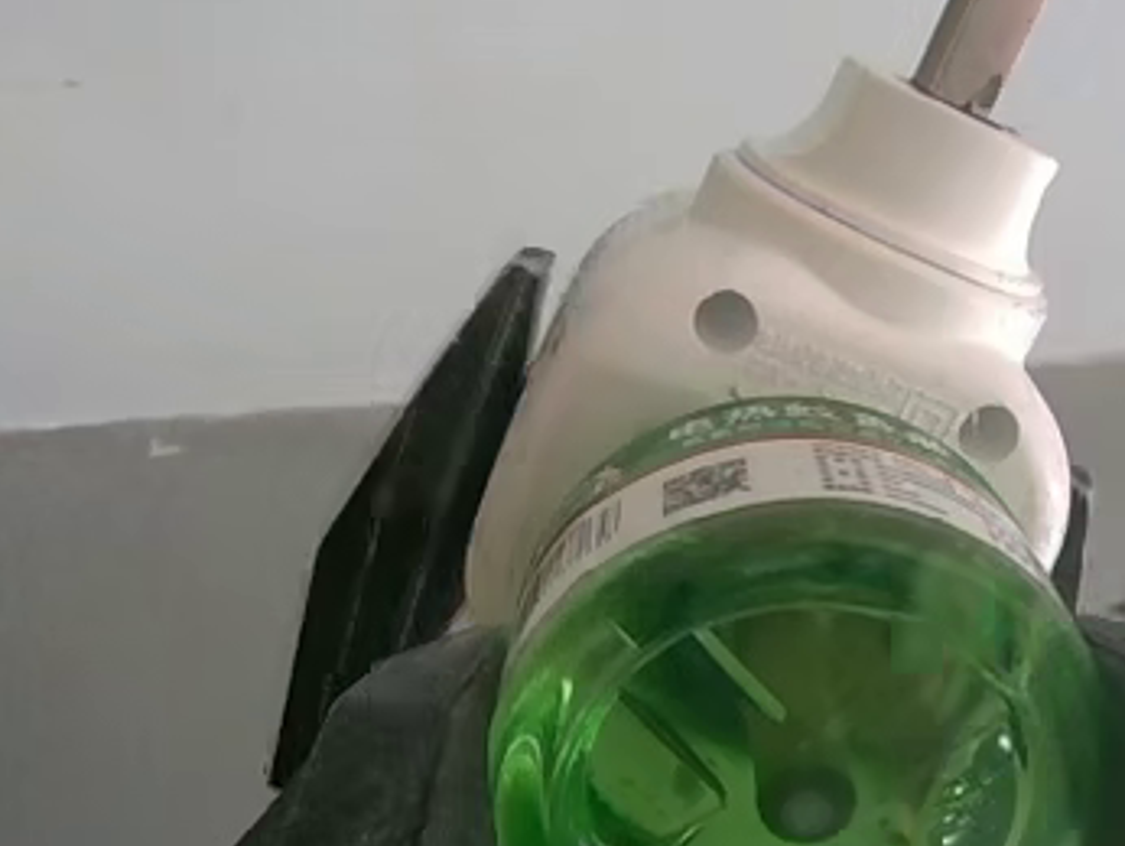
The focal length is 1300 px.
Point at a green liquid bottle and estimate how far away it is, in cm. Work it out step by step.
Pixel: (794, 750)
Opposite edges: (504, 678), (1093, 759)
Apparent size = √((1093 − 504)² + (759 − 678)²) = 595 px
Physical size ≈ 4.1 cm
Distance = focal length × physical size ÷ apparent size = 1300 × 4.1 ÷ 595 = 9.0 cm
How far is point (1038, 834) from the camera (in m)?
0.090
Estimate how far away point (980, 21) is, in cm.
11.1
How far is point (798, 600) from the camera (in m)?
0.085
